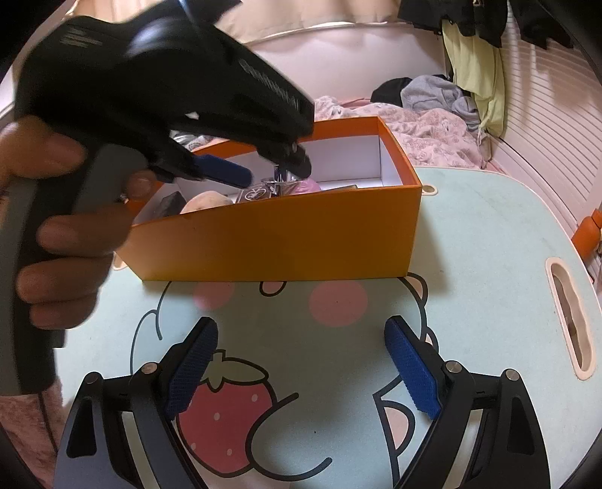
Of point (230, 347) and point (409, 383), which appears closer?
point (409, 383)

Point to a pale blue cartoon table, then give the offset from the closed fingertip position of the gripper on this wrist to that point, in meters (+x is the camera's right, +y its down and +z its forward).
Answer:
(481, 233), offset (0.144, -0.056, 0.013)

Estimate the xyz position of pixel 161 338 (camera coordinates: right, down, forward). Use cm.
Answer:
(-10.6, 6.1, 14.6)

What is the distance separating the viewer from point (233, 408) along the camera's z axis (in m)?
0.10

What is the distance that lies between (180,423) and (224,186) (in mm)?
233

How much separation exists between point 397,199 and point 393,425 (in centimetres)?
10.7

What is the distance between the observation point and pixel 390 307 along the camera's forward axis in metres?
0.13

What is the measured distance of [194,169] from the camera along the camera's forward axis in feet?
0.44

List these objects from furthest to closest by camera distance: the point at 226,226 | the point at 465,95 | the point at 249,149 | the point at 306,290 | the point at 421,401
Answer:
the point at 465,95 → the point at 249,149 → the point at 306,290 → the point at 226,226 → the point at 421,401

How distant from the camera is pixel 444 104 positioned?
729mm

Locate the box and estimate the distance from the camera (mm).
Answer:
[282,233], 121 mm

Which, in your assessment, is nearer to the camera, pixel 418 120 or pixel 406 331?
pixel 406 331

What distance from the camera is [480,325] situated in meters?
0.10

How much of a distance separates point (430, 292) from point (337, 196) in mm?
84

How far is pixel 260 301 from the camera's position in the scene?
15.1 cm

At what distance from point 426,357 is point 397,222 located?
0.06 metres

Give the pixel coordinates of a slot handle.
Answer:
(571, 323)

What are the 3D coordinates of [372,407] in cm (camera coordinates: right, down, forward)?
(3.5, 7.3, 9.2)

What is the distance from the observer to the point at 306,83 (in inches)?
42.51

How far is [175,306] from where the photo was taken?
0.542ft
